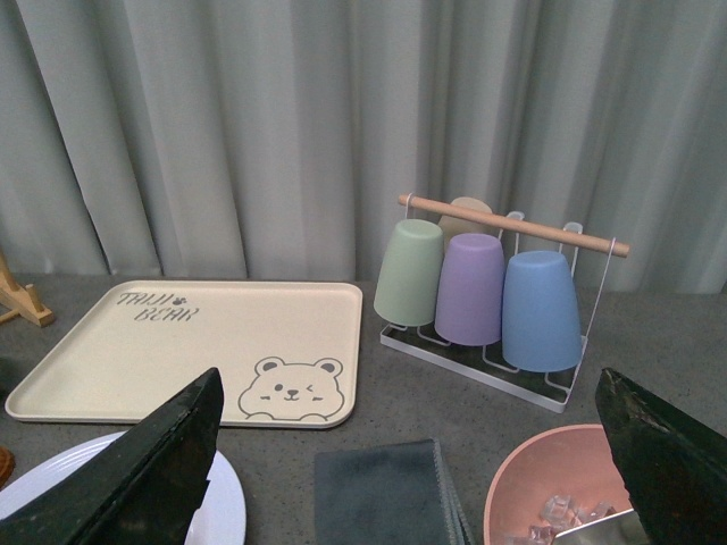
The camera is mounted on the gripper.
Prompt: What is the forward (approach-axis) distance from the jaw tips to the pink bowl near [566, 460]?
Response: 150 millimeters

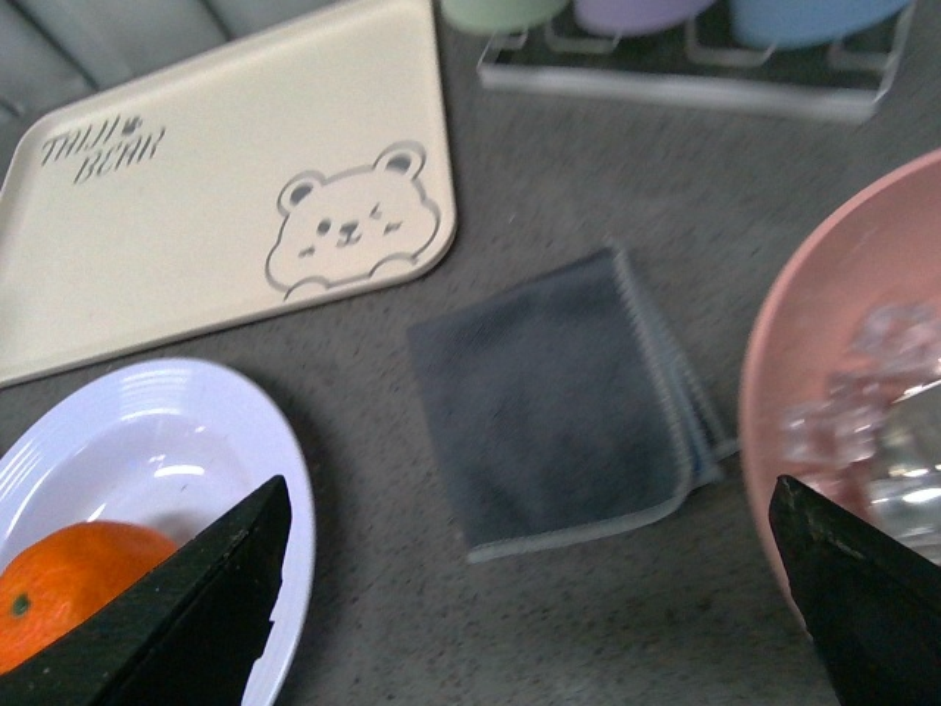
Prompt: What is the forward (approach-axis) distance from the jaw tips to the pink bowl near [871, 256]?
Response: 104 millimeters

